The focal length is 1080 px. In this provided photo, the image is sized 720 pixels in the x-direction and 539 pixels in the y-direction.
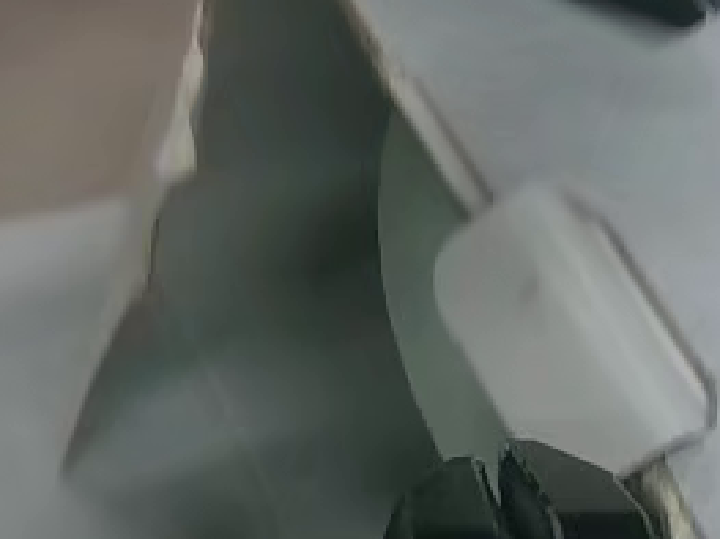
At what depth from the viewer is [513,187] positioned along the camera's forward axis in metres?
0.119

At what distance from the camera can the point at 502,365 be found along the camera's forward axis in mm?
112

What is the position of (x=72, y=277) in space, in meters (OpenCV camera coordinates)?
(-0.050, 0.002, 0.190)

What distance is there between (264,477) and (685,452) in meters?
0.093

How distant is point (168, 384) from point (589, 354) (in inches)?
3.86

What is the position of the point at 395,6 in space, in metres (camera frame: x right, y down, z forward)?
(0.004, -0.030, 0.126)

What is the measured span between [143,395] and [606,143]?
0.094 m

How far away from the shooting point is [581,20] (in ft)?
0.442

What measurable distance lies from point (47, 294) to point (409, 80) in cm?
9.1

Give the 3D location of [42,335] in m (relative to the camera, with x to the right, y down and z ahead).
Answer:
(-0.053, 0.011, 0.182)

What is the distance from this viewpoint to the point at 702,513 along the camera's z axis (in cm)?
10.2

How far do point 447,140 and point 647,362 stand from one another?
34mm

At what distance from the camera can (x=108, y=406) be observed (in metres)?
0.180

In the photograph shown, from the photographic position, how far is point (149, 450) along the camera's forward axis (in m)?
0.178

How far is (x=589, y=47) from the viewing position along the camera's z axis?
13.3 cm

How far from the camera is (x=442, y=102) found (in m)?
0.122

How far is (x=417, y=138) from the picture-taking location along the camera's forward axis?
0.121 metres
